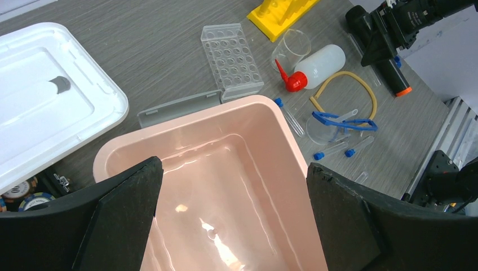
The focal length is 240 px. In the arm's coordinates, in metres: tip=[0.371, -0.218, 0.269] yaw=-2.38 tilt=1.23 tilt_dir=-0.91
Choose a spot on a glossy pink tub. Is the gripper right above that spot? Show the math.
Glossy pink tub: at (248, 169)
Spot straight below the gripper: (190, 199)
Offset right in the image ≈ 0.089 m
Offset up in the image ≈ 0.049 m
Image right, in the arm's axes = (cos(yaw), sin(yaw)) = (cos(-2.38), sin(-2.38)) = (-0.724, -0.690)
Image up, in the arm's axes = (-sin(yaw), cos(yaw)) = (0.690, -0.724)
Move = offset right × image right + offset up × image up = 0.089 × (-0.724, -0.690) + 0.049 × (0.690, -0.724) = (-0.031, -0.097) m
Target = tip + move = (0.371, -0.218) + (-0.031, -0.097) = (0.340, -0.315) m
Distance to move = √((-0.031)² + (-0.097)²) = 0.102 m
Lined up (within 0.02 m)? 0.102 ≥ 0.02, so no
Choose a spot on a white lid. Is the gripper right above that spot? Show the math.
White lid: at (51, 107)
Spot straight below the gripper: (190, 199)
Offset right in the image ≈ -0.201 m
Offset up in the image ≈ 0.114 m
Image right, in the arm's axes = (cos(yaw), sin(yaw)) = (cos(-2.38), sin(-2.38)) = (-0.724, -0.690)
Image up, in the arm's axes = (-sin(yaw), cos(yaw)) = (0.690, -0.724)
Move = offset right × image right + offset up × image up = -0.201 × (-0.724, -0.690) + 0.114 × (0.690, -0.724) = (0.224, 0.056) m
Target = tip + move = (0.371, -0.218) + (0.224, 0.056) = (0.595, -0.162) m
Distance to move = √(0.224² + 0.056²) = 0.231 m
Lined up (within 0.02 m)? 0.231 ≥ 0.02, so no
